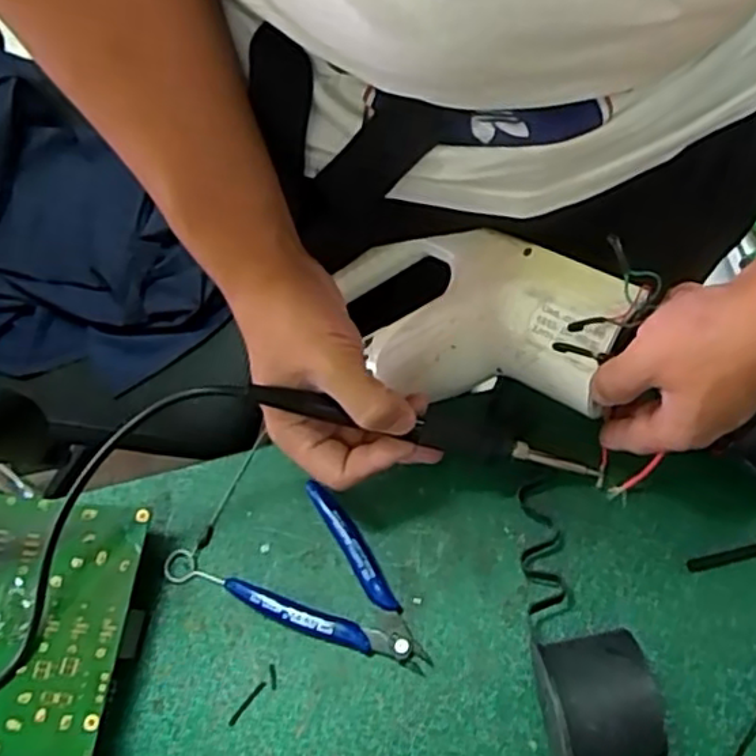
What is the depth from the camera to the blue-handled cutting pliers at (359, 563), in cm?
44.1
